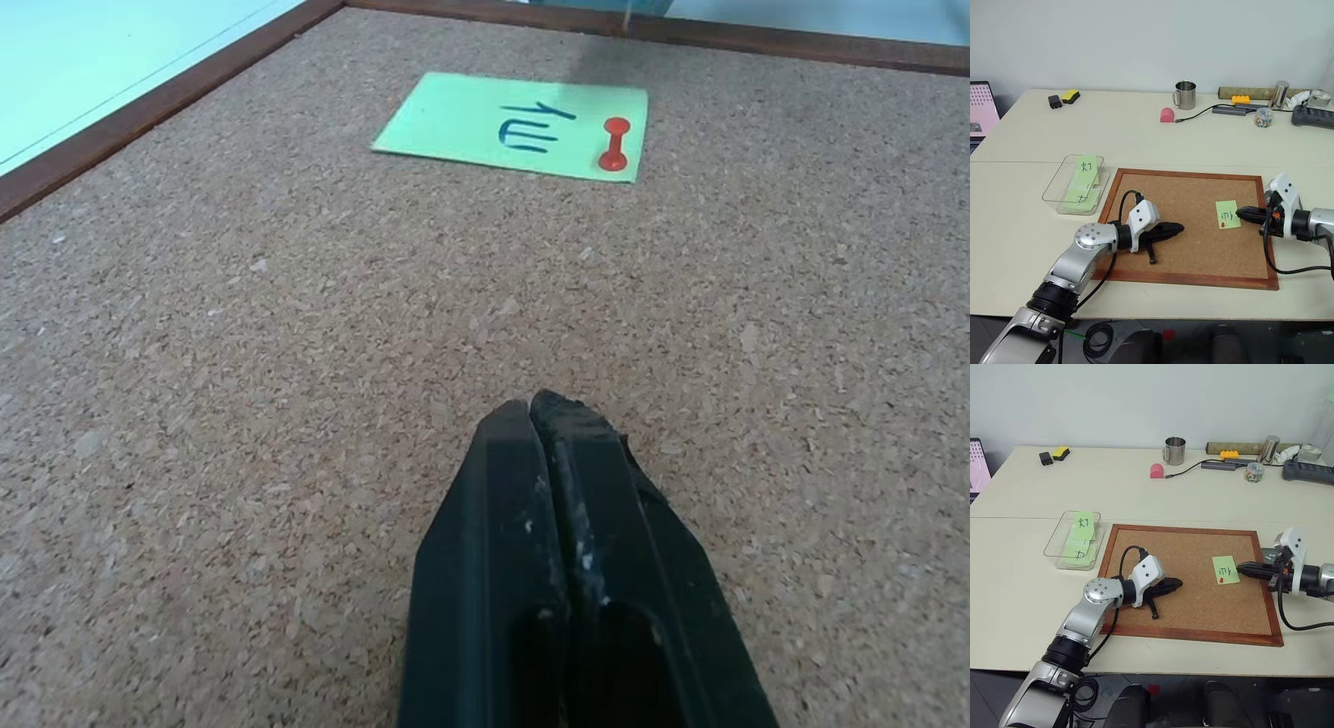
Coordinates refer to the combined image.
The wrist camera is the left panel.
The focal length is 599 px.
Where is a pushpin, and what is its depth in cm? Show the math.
Position in the image: (614, 145)
Edges: (613, 171), (615, 117)
Span in pixels = √((615 - 613)² + (171 - 117)²) = 54 px
Actual span ≈ 1.4 cm
Distance from the camera = focal length · actual span / span in pixels = 599 · 1.4 / 54 = 15.5 cm
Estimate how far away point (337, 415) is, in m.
0.11
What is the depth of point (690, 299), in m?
0.13
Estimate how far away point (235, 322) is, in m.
0.13
